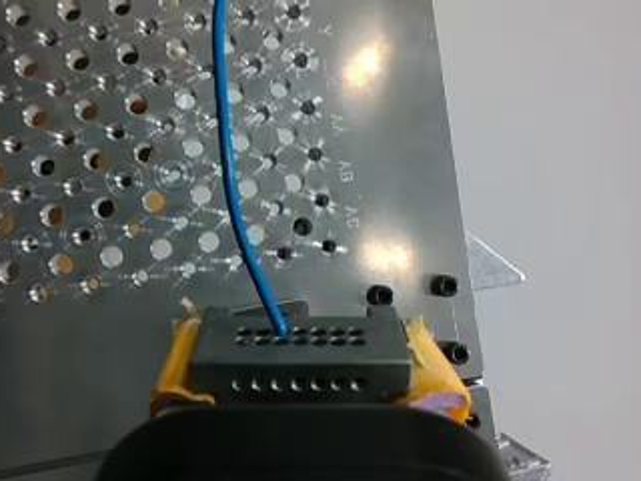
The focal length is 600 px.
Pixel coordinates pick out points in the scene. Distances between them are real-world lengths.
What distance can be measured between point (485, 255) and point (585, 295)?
0.189 ft

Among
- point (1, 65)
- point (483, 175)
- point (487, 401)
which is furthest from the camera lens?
point (483, 175)

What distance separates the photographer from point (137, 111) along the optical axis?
0.251 metres

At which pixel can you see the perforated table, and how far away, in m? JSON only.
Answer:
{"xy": [13, 151], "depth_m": 0.238}

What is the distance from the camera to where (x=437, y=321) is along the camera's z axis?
0.269 meters

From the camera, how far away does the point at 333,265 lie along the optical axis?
0.261m

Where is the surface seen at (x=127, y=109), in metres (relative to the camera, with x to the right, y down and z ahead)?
(-0.079, -0.054, 0.245)

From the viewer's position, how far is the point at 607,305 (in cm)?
30.8

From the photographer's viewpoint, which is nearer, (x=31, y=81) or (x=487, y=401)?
(x=31, y=81)

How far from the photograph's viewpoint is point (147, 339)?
245 millimetres

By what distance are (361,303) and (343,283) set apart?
12mm

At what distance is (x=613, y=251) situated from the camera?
30.8 cm

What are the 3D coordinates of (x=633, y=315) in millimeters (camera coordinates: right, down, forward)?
(157, 38, 312)

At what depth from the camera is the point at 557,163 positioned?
30.0 cm

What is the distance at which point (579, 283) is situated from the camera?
0.304 metres

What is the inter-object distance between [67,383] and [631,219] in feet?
0.903

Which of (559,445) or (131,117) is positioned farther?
(559,445)

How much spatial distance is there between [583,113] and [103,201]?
0.228m

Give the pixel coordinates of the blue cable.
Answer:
(231, 181)

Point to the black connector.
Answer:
(299,353)
